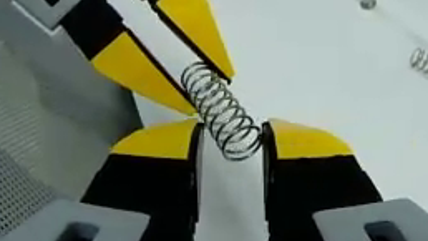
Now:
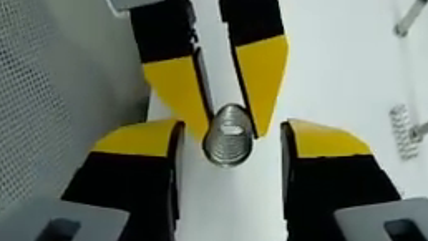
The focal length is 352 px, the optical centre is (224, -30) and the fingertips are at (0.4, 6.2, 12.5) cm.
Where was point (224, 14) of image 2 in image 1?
out of view
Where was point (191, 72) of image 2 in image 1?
[136, 50]
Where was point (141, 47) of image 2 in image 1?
[84, 48]
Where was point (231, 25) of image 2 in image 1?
out of view
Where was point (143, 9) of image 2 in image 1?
[69, 15]
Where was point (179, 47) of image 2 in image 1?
[114, 31]
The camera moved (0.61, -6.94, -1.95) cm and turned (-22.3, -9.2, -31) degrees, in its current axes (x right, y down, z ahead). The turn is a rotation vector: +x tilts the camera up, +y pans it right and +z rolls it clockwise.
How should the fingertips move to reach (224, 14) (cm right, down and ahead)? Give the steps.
Match in image 1: out of view, so can't triangulate
Estimated depth ~ 13.3 cm
Right of the camera = (x - centre x) * depth / focal length = (224 - 224) * 13.3 / 352 = 0.0 cm
Down from the camera = (y - centre y) * depth / focal length = (14 - (-30)) * 13.3 / 352 = 1.7 cm
Offset = (right, down, depth) - fingertips = (0.0, 1.7, 13.3) - (0.4, 6.2, 12.5) = (-0.4, -4.5, 0.8) cm
Is that point where the fingertips would close? no
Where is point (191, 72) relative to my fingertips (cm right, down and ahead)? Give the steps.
Match in image 1: (136, 50)
Lens distortion: small
With the camera's turn undone = (136, 50) rotated by (22.3, 9.2, 31) degrees = (200, -124)
Shift in y = -124 - 72 = -196 px
Pixels from centre = -124 - (-30) = -94 px
Depth = (focal length * move down - pixels from centre * move ahead) / shift = (352 * (-6.94) - (-94) * (-1.95)) / (-196) = (-2442.88 - 183.3) / (-196) = -2626.18 / (-196) = 13.4 cm
Right of the camera = (x - centre x) * depth / focal length = (191 - 224) * 13.4 / 352 = -1.3 cm
Down from the camera = (y - centre y) * depth / focal length = (72 - (-30)) * 13.4 / 352 = 3.9 cm
Offset = (right, down, depth) - fingertips = (-1.3, 3.9, 13.4) - (0.4, 6.2, 12.5) = (-1.7, -2.3, 0.9) cm
Is that point where the fingertips would close? no
